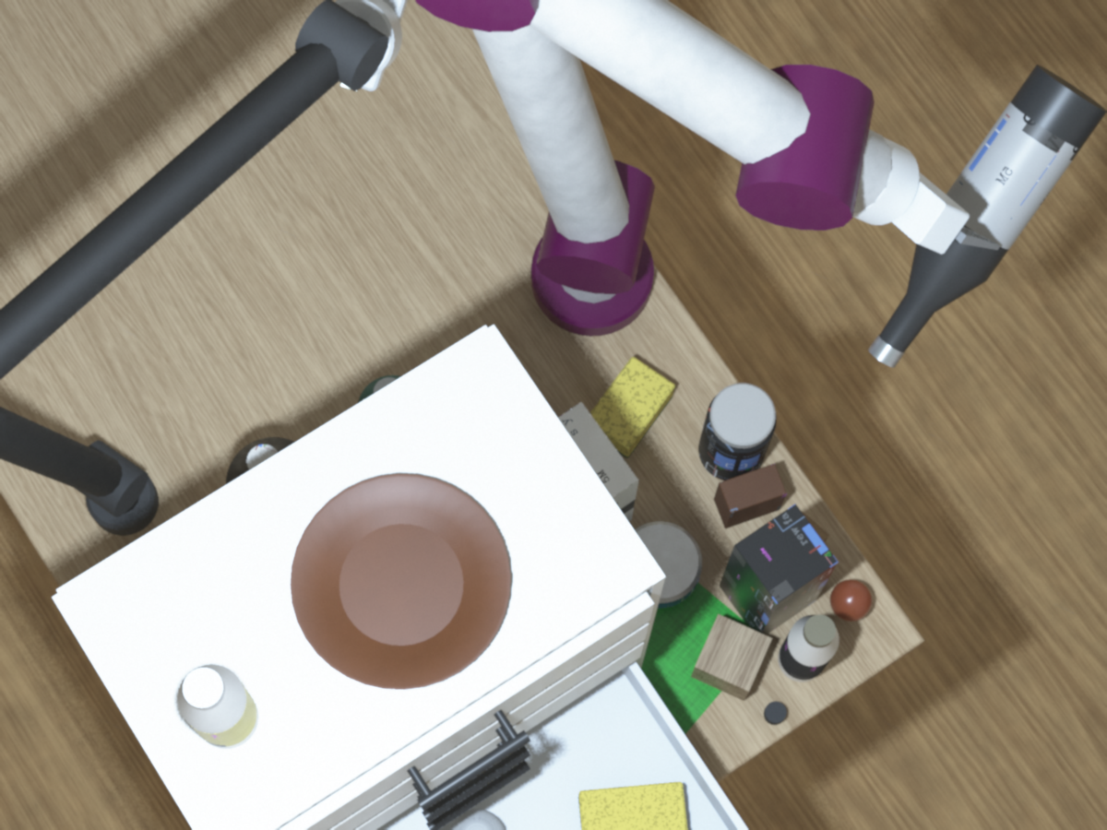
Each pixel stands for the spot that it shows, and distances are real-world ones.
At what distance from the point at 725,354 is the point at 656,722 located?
1.244 m

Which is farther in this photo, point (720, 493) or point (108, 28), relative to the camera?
point (108, 28)

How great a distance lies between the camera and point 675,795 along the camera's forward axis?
7.207ft

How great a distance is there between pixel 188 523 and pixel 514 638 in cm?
28.8

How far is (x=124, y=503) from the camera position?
90.82 inches

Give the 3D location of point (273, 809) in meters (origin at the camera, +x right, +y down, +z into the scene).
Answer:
(-0.225, 0.317, 1.869)

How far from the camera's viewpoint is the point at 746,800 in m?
3.242

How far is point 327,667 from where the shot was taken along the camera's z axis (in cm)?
190.1

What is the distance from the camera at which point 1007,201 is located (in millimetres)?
2083

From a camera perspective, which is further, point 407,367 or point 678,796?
point 407,367

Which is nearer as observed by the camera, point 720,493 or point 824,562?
point 824,562

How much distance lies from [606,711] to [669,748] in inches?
2.76

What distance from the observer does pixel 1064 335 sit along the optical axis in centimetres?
343.6

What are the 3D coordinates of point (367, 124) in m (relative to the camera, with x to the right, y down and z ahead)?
(-0.202, -0.317, 2.533)

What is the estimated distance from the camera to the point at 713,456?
2359 millimetres

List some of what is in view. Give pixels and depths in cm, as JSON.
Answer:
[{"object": "plate", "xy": [399, 581], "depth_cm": 191.7}, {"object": "box", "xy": [777, 571], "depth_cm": 220.6}]

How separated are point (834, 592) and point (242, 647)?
708mm

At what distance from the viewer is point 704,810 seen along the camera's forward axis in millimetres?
2226
